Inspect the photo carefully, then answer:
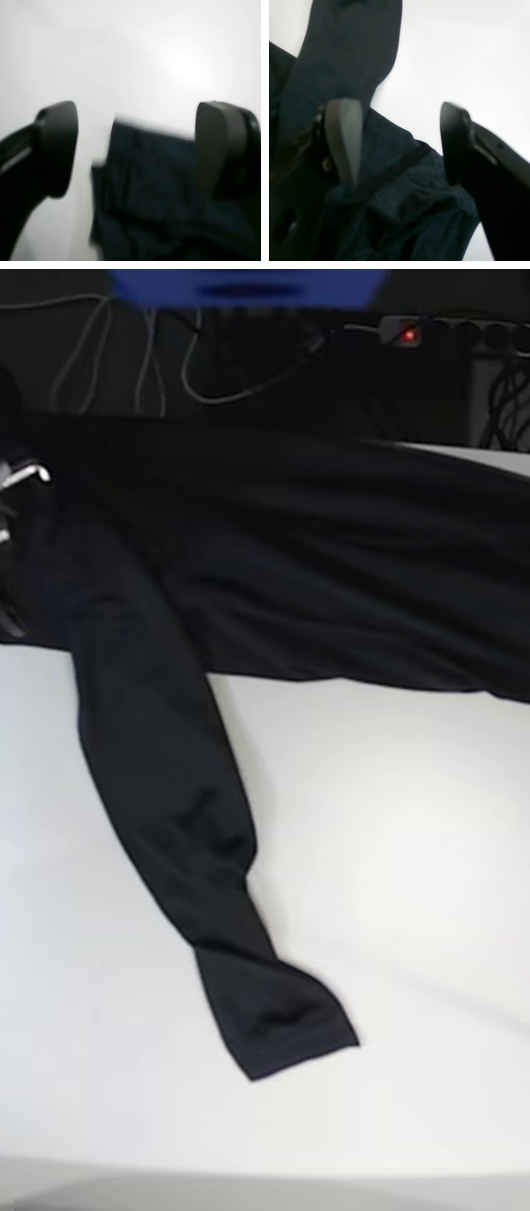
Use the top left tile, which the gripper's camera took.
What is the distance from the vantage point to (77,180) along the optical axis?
24.7cm

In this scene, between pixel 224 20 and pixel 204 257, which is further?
pixel 224 20

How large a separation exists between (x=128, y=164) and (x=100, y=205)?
49 millimetres

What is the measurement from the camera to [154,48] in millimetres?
290

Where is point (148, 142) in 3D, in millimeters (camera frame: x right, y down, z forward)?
(20, 13, 251)

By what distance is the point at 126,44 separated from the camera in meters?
0.29

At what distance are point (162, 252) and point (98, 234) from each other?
0.06 meters

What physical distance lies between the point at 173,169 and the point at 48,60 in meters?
0.20

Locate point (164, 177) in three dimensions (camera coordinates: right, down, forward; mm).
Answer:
(35, 49, 237)

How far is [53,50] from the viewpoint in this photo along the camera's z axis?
29.6cm

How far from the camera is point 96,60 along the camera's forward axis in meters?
0.29

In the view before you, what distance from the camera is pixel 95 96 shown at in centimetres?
27.4

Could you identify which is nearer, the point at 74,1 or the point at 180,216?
the point at 180,216

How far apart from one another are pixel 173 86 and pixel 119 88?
63 mm

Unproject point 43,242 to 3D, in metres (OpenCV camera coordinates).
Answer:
(-0.086, 0.110, 0.230)

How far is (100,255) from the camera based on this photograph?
223 millimetres

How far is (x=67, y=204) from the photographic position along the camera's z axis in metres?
0.24

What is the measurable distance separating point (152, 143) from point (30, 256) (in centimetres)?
16.4

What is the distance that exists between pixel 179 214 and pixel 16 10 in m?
0.33

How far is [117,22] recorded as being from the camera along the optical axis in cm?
30.5
